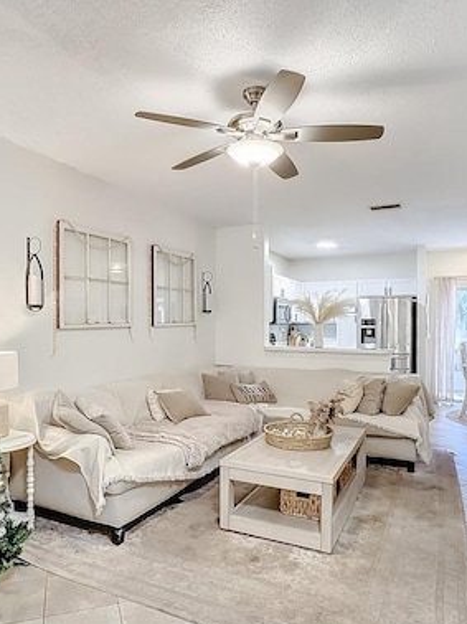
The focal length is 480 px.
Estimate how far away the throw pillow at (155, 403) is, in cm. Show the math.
Edge pixels: (155, 389), (157, 421)
Actual size ≈ 28.5 cm
Apparent size = sqrt((157 - 155)^2 + (421 - 389)^2) = 32 px
Depth = focal length * actual size / apparent size = 480 * 28.5 / 32 = 427.5 cm
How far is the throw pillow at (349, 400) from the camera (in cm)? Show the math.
Edge pixels: (348, 381), (348, 415)
Actual size ≈ 32.4 cm
Apparent size = 415 - 381 = 34 px
Depth = focal length * actual size / apparent size = 480 * 32.4 / 34 = 457.4 cm
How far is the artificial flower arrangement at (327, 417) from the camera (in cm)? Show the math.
Edge pixels: (325, 399), (325, 434)
Actual size ≈ 24.6 cm
Apparent size = 434 - 399 = 35 px
Depth = focal length * actual size / apparent size = 480 * 24.6 / 35 = 337.4 cm
